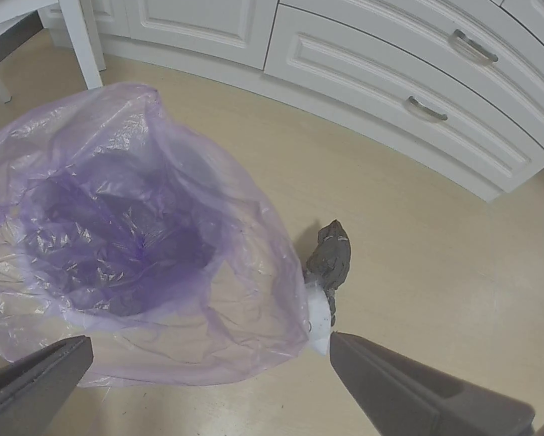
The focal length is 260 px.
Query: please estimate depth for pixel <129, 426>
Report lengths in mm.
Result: 307 mm
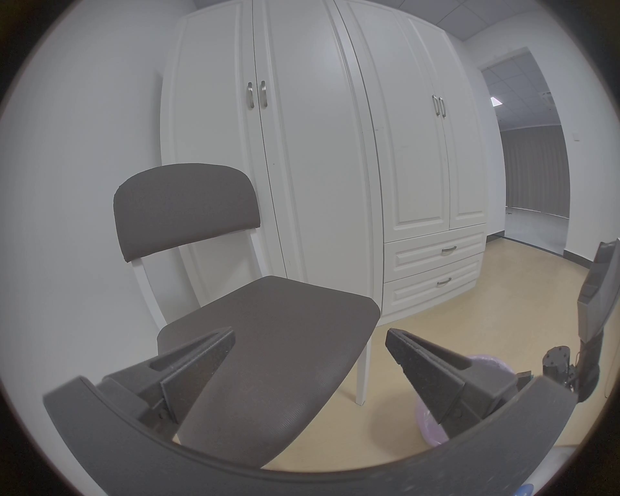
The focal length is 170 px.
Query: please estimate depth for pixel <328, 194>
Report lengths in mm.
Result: 565 mm
